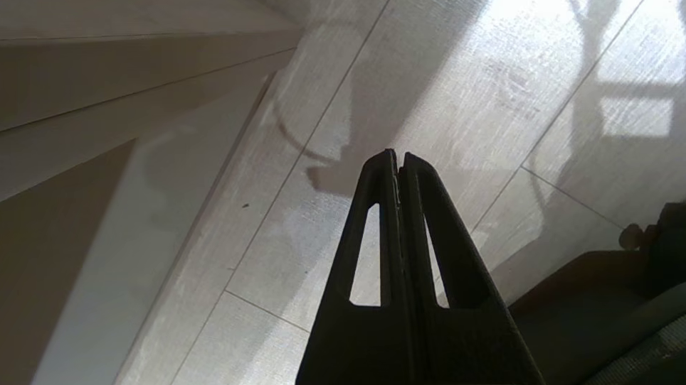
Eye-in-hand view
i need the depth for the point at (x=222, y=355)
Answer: 56.5 cm, roughly.
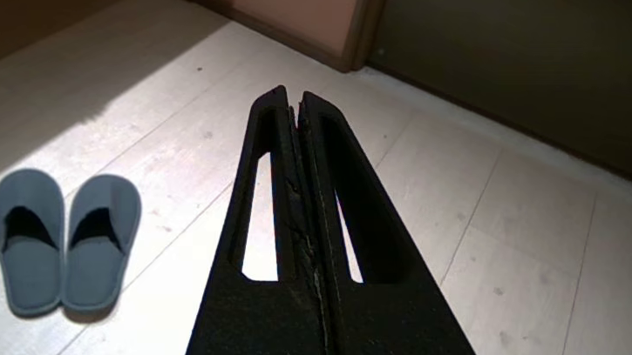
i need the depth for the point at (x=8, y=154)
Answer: 95.4 cm, roughly.
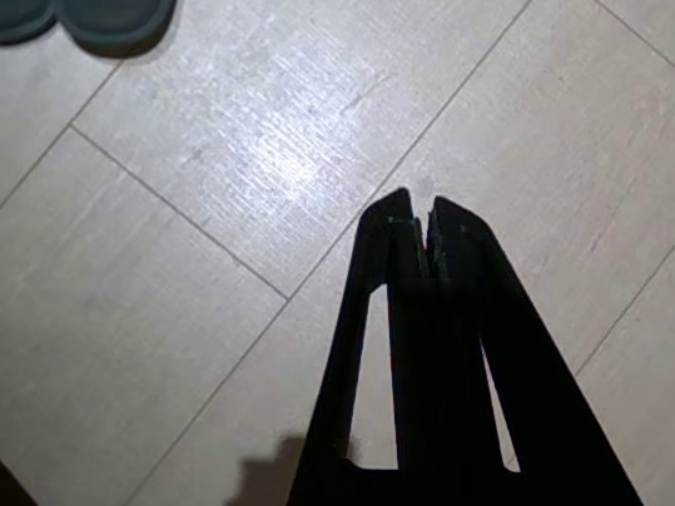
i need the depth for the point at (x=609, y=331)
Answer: 58.5 cm, roughly.
